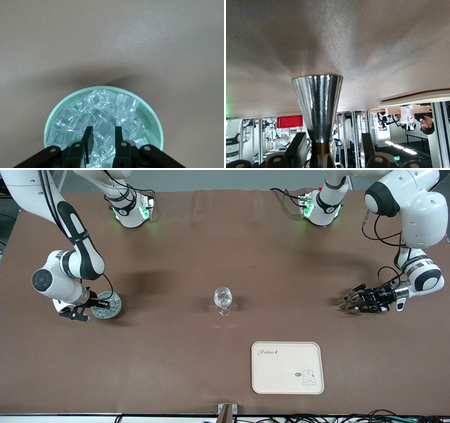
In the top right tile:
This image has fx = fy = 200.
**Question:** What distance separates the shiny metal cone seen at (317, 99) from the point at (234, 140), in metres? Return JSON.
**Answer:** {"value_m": 1.177}

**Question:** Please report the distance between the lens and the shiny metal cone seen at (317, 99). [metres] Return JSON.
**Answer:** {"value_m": 0.143}

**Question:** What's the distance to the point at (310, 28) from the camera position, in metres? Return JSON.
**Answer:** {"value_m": 0.066}

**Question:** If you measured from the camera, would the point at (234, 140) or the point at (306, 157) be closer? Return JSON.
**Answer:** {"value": "point at (306, 157)"}

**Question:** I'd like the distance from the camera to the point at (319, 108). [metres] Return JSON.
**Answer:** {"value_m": 0.144}

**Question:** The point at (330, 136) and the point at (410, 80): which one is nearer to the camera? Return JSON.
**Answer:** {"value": "point at (330, 136)"}

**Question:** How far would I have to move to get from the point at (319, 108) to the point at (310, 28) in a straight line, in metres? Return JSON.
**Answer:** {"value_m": 0.086}

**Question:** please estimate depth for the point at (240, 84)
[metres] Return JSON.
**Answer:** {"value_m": 0.160}

